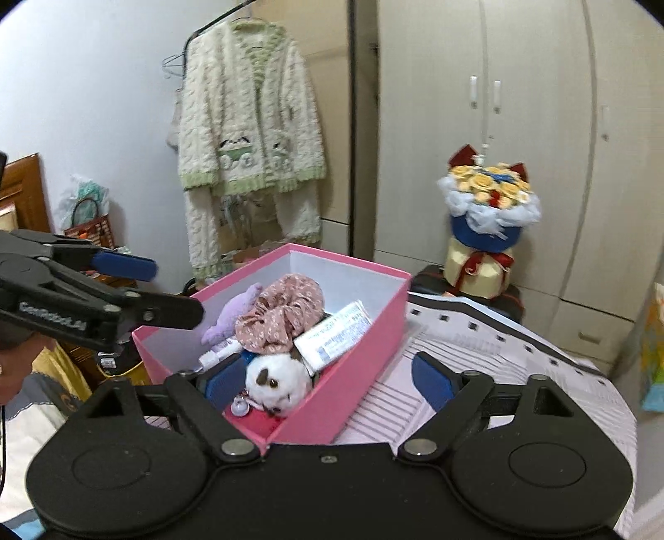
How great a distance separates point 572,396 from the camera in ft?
1.059

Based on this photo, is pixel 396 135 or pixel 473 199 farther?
pixel 396 135

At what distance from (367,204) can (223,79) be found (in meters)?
0.782

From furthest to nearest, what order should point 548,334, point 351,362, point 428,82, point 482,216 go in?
point 548,334 → point 428,82 → point 482,216 → point 351,362

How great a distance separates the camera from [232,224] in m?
1.550

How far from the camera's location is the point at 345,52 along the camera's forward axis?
36.90 inches

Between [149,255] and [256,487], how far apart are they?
166.8cm

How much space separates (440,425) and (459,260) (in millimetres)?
796

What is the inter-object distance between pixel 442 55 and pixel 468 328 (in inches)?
32.59

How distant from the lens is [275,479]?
4.8 cm

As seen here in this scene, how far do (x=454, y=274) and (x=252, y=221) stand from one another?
1.098 metres

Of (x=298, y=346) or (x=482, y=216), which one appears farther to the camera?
(x=482, y=216)

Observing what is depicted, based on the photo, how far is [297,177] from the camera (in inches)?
44.03

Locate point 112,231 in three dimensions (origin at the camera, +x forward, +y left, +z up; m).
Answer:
(1.213, 1.040, 0.279)

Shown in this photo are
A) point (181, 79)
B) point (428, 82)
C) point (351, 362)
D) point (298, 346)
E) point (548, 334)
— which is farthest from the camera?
point (181, 79)

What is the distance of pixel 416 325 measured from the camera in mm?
494

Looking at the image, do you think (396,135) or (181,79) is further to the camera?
(181,79)

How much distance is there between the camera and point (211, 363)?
31.8cm

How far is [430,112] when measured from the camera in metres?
0.822

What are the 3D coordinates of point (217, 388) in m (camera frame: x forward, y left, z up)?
(0.106, 0.041, -0.037)

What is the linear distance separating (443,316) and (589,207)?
672mm

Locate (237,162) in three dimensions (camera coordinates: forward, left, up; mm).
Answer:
(935, 301, 419)

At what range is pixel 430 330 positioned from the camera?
481 mm
